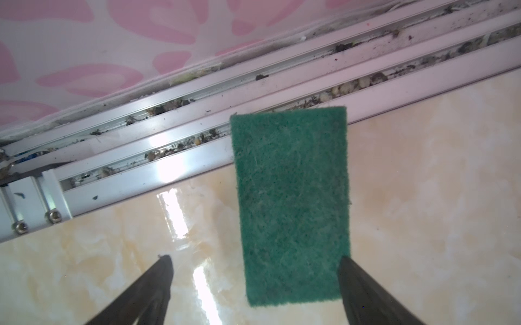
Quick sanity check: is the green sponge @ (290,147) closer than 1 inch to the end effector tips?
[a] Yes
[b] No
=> b
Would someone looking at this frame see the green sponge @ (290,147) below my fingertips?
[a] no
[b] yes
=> a
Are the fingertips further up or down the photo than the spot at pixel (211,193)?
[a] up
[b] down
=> b
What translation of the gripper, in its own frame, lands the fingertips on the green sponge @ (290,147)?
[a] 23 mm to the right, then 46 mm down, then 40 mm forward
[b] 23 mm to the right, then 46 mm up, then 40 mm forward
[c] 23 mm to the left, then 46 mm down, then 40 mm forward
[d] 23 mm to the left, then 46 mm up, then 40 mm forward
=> b
